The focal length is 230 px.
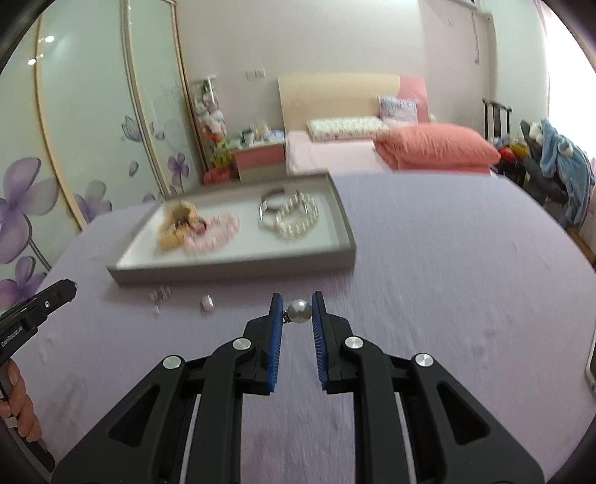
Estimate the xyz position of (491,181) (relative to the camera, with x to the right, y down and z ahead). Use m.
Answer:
(0.461, -0.144, 0.388)

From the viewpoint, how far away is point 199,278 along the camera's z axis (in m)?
0.241

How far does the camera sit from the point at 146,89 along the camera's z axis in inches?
43.52

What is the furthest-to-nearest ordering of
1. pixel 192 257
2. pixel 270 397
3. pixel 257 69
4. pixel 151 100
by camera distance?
pixel 257 69
pixel 151 100
pixel 192 257
pixel 270 397

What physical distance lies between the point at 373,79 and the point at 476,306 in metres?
2.267

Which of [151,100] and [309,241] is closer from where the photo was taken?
[309,241]

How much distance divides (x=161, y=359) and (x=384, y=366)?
207mm

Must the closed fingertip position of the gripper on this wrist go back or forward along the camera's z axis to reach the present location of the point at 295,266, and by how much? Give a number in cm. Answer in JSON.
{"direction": "forward", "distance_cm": 10.1}

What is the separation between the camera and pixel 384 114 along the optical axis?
181.0 centimetres

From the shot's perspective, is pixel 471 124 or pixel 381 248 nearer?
pixel 381 248

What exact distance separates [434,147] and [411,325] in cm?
112.7

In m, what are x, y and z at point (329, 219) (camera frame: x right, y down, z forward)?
(0.044, -0.032, 0.319)

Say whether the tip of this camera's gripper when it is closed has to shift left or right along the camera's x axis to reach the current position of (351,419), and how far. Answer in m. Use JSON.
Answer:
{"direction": "right", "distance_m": 0.037}

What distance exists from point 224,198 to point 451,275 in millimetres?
370

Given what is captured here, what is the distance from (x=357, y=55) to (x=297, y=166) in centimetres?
146.1

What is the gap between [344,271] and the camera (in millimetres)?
241

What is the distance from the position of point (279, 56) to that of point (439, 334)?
2.313 metres

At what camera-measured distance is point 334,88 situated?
175.2cm

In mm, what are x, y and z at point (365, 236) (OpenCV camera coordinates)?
(86, -7, 283)

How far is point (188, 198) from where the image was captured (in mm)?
397

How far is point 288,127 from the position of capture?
1.972 m

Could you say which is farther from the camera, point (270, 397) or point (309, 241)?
point (309, 241)

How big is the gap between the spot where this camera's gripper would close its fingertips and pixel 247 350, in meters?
0.061

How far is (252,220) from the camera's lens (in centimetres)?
34.1

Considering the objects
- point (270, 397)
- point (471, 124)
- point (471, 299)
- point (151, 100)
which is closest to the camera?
point (270, 397)

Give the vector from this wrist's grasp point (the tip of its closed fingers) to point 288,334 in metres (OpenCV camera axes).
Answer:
(-0.009, 0.044, 0.061)

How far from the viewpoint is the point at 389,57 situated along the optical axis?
5.168 feet
